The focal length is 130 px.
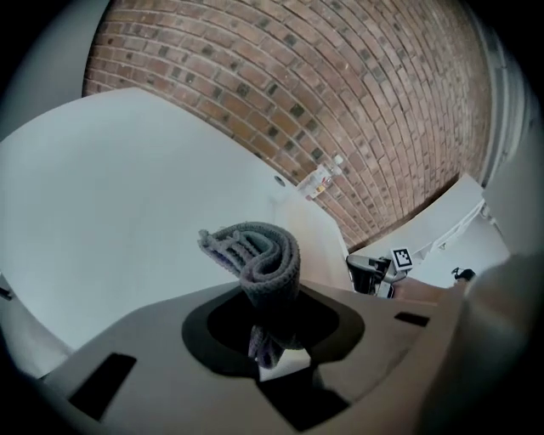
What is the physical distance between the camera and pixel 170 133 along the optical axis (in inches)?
9.85

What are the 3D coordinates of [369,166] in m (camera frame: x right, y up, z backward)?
(0.491, 0.257, -0.523)

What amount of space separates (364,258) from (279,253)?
0.34 m

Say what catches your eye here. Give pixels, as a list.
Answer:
- cloth [263,254]

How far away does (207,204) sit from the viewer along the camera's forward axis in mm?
229

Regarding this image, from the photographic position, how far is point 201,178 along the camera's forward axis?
251mm

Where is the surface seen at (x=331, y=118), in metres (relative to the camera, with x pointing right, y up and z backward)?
(0.233, 0.378, -0.390)

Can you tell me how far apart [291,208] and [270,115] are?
13.80 inches

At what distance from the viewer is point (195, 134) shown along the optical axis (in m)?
0.32

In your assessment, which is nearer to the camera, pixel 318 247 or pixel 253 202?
pixel 253 202

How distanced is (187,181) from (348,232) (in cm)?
105.5

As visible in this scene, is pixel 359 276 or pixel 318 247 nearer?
pixel 359 276

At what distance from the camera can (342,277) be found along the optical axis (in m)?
0.42

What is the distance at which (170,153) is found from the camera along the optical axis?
0.23 metres

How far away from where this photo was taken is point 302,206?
0.52m

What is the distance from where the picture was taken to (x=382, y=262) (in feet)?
0.88

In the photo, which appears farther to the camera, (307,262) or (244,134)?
(244,134)

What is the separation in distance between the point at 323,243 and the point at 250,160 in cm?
41.5
